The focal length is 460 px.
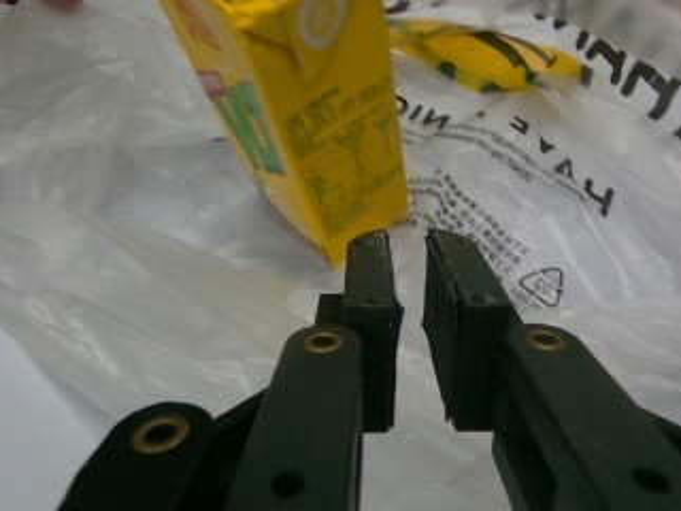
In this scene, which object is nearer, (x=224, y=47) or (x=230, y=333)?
(x=224, y=47)

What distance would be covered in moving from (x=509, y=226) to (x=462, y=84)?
101mm

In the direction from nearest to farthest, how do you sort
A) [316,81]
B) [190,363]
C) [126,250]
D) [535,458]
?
1. [535,458]
2. [316,81]
3. [190,363]
4. [126,250]

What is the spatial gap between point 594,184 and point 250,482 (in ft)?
0.586

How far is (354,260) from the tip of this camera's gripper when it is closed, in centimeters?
2.3

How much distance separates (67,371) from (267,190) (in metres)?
0.106

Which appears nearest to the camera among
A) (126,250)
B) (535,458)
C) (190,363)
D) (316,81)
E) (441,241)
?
(535,458)

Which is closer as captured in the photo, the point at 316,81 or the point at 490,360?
the point at 490,360

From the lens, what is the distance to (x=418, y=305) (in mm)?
167

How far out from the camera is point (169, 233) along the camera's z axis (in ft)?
0.710

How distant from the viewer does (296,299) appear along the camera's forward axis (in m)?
0.183

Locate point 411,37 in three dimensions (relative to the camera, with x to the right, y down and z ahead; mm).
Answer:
(38, -116, 243)

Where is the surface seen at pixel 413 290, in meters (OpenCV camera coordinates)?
(0.028, 0.013, 0.171)

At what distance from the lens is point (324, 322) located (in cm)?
8.8

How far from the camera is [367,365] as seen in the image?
0.080 meters

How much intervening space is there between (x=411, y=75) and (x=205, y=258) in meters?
0.146

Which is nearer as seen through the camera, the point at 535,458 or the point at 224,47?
the point at 535,458

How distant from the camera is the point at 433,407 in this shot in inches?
5.81

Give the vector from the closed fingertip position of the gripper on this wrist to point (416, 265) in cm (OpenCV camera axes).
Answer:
(1.1, -0.3, 6.4)

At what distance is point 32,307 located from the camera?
212mm

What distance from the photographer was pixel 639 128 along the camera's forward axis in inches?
7.17

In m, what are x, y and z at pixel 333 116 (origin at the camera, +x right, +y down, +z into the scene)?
(-0.002, -0.040, 0.133)

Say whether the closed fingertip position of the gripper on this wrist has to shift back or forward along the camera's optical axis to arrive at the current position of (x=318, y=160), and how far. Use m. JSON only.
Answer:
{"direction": "forward", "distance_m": 0.029}

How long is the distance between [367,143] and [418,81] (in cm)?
11.8

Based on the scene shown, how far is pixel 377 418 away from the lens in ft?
0.267

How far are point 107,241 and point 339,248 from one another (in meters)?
0.112

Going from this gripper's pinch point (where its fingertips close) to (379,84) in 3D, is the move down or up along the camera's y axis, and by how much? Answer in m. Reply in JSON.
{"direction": "up", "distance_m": 0.057}
